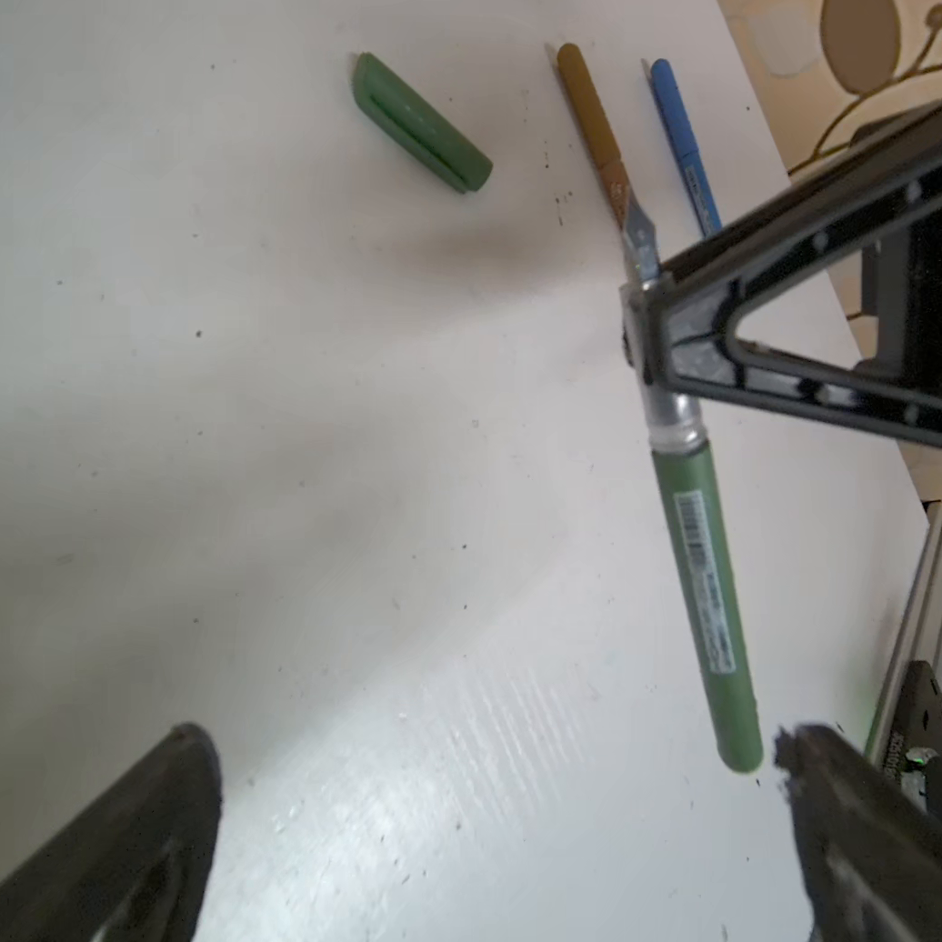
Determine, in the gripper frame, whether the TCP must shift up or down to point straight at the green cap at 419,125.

up

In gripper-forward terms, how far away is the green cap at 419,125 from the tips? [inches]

7.0

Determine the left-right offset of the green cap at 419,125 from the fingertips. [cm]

2.9 to the left

